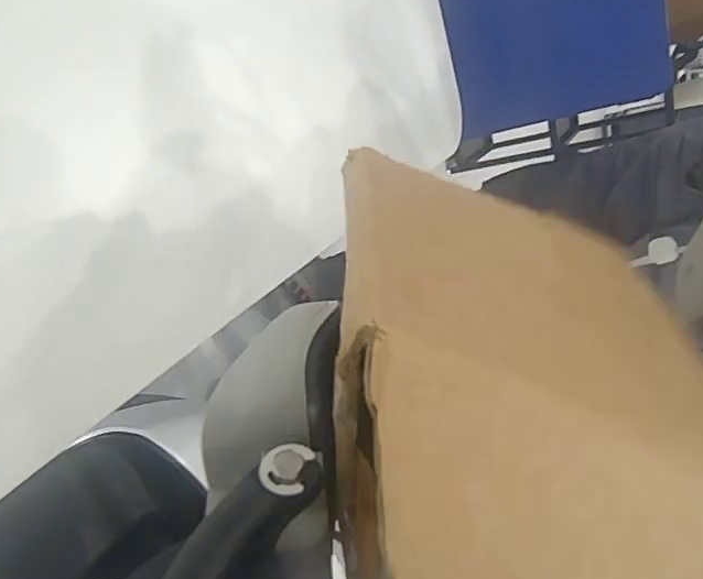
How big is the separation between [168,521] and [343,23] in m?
0.55

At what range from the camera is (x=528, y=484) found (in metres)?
0.08

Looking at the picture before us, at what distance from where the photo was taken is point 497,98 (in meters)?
0.57

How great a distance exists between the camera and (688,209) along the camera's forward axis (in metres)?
0.74

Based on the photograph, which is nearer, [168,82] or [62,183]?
[62,183]

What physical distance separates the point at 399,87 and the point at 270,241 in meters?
0.22

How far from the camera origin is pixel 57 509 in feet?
1.71

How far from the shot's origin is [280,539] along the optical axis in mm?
83

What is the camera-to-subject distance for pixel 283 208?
0.34 m

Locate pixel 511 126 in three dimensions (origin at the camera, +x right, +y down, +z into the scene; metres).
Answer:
(0.171, -0.173, 0.582)

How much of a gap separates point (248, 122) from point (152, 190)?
83 mm

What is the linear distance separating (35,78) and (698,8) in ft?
2.24

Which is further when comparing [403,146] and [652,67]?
[652,67]

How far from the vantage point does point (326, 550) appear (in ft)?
0.30

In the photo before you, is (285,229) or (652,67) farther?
(652,67)

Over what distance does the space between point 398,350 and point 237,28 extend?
0.933ft

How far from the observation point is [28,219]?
211mm

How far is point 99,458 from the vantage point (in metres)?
0.56

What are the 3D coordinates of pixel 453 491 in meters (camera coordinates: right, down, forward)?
(0.015, 0.030, 0.075)

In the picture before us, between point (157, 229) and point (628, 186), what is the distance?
75.0cm

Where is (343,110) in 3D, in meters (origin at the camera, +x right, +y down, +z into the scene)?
(-0.006, -0.128, 0.396)

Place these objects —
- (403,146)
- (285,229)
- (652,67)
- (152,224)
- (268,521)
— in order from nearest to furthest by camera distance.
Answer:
(268,521) → (152,224) → (285,229) → (403,146) → (652,67)

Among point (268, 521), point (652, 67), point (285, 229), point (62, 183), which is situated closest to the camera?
point (268, 521)
